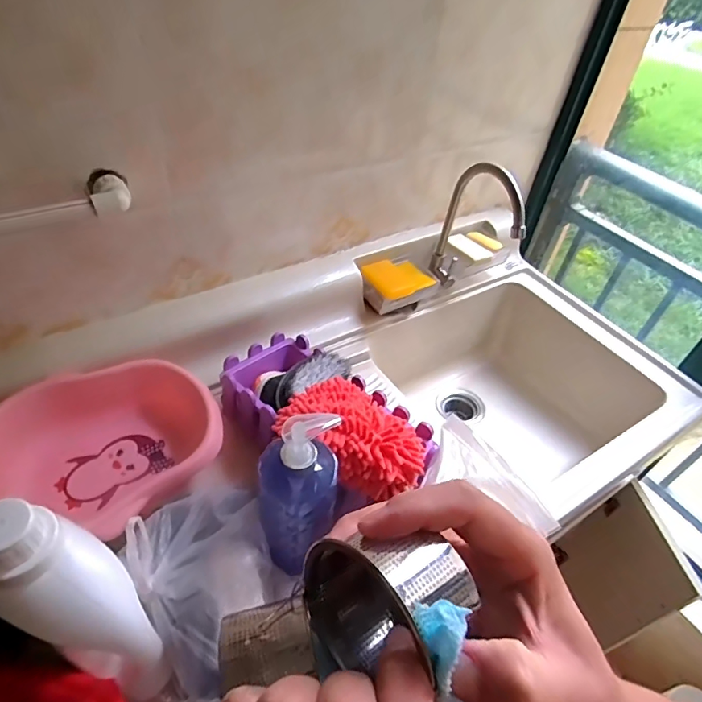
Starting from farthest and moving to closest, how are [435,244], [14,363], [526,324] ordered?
[526,324], [435,244], [14,363]

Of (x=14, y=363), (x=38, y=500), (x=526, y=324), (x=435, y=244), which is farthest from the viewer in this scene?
(x=526, y=324)

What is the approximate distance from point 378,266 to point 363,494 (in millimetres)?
510

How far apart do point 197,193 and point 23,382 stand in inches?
15.17

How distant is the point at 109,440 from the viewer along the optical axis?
0.713 meters

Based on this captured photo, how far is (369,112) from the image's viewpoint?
0.770 metres

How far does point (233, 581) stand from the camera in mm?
503

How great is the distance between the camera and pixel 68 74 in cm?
54.4

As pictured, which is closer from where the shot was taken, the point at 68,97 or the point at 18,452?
the point at 68,97

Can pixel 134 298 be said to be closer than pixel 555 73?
Yes

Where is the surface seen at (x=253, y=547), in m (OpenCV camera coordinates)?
(-0.110, 0.223, 0.543)

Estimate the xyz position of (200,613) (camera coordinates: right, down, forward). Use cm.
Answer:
(-14.8, 25.7, 46.7)

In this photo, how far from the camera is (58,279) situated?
0.688 metres

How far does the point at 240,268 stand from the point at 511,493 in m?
0.575

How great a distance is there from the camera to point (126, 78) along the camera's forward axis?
584 mm

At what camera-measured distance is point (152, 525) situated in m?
0.534

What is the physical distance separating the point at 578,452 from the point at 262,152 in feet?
2.913

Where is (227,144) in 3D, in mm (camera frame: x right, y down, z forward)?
(-184, -308, 711)

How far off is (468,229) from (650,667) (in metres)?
1.210

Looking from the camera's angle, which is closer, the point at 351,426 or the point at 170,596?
the point at 170,596

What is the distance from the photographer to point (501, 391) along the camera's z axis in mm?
1132

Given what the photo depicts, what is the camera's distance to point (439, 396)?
1138mm

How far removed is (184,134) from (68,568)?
553 mm
